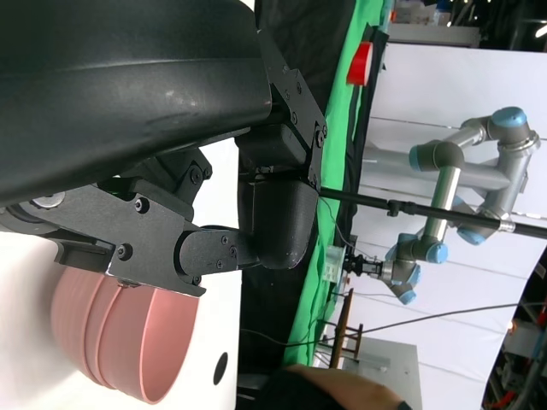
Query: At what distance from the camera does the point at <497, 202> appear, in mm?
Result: Approximately 1462 millimeters
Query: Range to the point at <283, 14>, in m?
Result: Approximately 0.741 meters
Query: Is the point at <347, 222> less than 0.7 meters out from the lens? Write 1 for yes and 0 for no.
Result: 0
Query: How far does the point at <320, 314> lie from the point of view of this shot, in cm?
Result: Approximately 115.0 centimeters
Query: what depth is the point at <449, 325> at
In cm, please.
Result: Approximately 194.4 centimeters
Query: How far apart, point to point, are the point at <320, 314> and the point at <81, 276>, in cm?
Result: Approximately 100.9 centimeters
